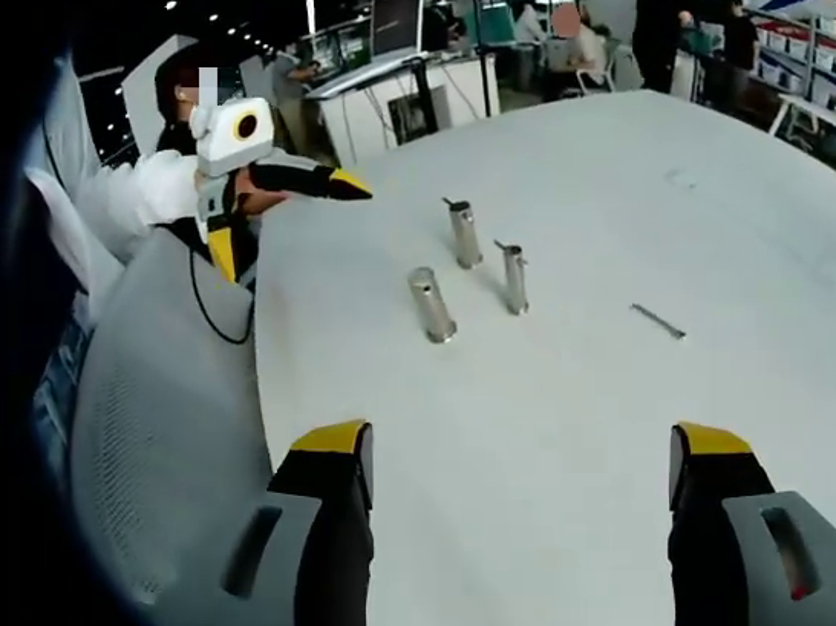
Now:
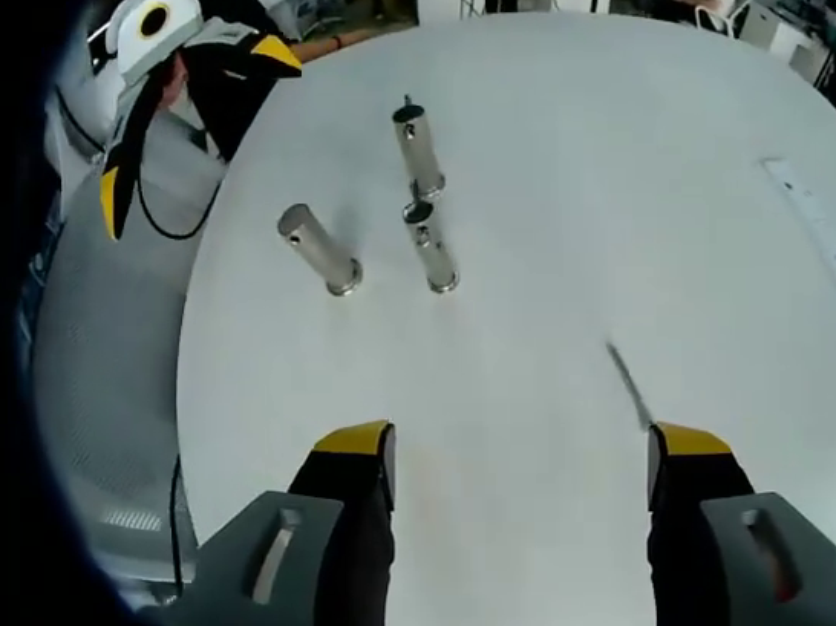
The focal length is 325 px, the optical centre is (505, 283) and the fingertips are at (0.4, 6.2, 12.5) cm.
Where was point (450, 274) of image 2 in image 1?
[524, 300]
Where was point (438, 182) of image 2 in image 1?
[478, 258]
